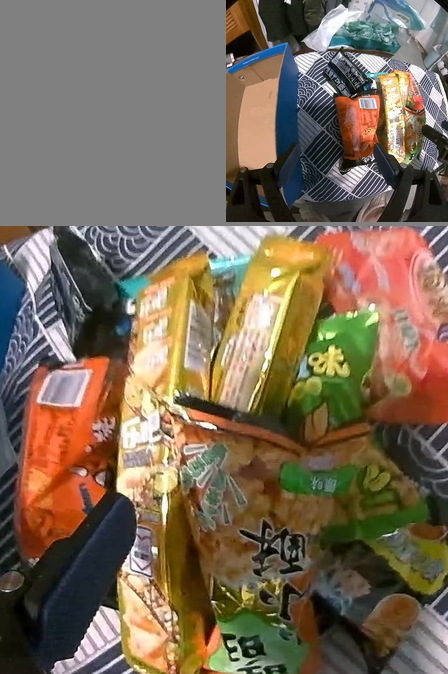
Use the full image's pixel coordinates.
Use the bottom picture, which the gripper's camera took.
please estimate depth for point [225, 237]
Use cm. approximately 27.5 cm
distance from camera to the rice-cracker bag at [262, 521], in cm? approximately 15.0 cm
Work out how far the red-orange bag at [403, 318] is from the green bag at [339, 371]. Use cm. approximately 6.2 cm
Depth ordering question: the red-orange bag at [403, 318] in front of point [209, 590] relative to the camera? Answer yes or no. no
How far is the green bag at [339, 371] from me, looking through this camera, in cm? approximately 19.5 cm
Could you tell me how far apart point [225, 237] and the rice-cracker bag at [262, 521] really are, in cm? approximately 22.6 cm
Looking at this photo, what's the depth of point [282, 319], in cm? approximately 17.9 cm
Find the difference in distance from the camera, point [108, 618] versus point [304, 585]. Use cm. approximately 9.0 cm
